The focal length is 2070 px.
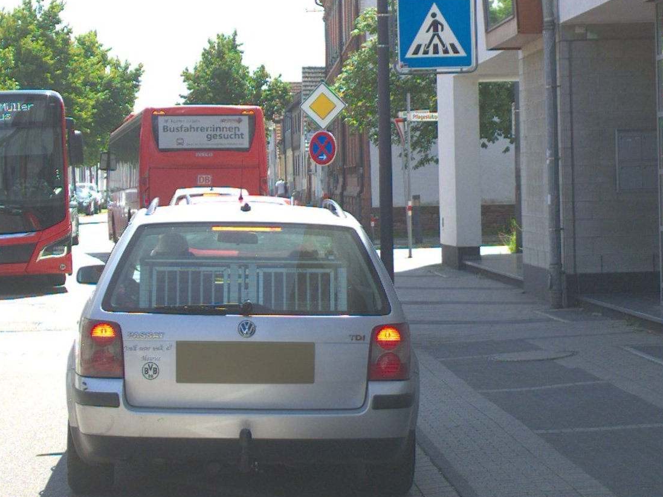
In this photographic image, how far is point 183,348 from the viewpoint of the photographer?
941 cm

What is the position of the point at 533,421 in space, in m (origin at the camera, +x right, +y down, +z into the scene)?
(1.28, 1.09, 13.14)

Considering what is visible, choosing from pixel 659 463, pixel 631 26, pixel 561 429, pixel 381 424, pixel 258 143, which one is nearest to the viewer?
pixel 381 424

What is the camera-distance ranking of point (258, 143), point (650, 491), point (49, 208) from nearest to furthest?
point (650, 491), point (49, 208), point (258, 143)

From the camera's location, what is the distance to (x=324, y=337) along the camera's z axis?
31.0 feet

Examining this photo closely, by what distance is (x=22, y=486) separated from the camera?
10642mm

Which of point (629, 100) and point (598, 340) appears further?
point (629, 100)

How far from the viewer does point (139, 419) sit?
30.7ft

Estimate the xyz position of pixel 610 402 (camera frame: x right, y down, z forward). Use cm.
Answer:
(187, 103, 1395)

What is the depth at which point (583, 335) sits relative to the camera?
19.5 metres

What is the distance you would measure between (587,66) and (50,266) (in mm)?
9485

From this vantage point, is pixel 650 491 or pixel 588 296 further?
pixel 588 296

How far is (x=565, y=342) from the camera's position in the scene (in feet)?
61.6

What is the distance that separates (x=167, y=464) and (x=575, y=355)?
8.39 metres

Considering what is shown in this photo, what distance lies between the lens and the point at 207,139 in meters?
40.0

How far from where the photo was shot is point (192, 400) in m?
9.44

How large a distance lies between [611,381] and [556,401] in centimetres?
100

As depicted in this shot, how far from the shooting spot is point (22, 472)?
36.6ft

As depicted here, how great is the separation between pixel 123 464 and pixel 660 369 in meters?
7.38

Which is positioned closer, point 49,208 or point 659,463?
point 659,463

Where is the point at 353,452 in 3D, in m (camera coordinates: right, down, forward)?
(0.10, 0.92, 9.44)

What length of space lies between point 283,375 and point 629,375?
22.2 ft

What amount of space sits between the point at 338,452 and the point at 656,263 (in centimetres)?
1446
